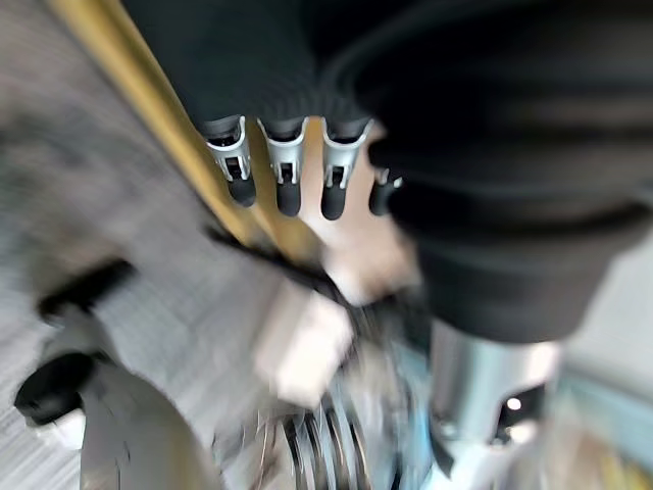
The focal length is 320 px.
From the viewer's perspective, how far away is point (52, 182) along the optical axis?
1.770ft

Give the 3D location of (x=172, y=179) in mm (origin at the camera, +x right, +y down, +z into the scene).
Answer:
(-336, -180, 663)

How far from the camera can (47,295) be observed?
57.5 cm

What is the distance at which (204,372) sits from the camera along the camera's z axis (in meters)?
0.82

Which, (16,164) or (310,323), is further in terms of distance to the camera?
(310,323)

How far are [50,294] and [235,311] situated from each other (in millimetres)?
375

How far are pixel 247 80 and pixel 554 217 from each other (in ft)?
0.35

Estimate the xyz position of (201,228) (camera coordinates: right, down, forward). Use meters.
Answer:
(-0.304, -0.085, 0.729)

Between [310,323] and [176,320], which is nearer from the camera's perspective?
[176,320]

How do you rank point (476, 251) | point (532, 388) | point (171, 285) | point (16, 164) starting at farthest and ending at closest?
point (171, 285) > point (16, 164) > point (532, 388) > point (476, 251)

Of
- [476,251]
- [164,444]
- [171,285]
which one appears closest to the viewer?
[476,251]

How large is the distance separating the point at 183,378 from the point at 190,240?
34.8 cm

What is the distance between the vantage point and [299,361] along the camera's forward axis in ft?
2.95

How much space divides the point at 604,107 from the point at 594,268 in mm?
55

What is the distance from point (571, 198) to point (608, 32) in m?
0.04

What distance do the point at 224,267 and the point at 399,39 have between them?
2.525ft

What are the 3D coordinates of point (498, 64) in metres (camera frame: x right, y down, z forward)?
(0.038, -0.047, 0.073)

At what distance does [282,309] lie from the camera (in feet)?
3.07

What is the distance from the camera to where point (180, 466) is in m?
0.23

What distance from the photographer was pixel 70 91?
1.719 feet

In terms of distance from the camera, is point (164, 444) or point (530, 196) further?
point (164, 444)

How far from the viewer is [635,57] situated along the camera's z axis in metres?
0.06

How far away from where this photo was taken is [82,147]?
1.817ft
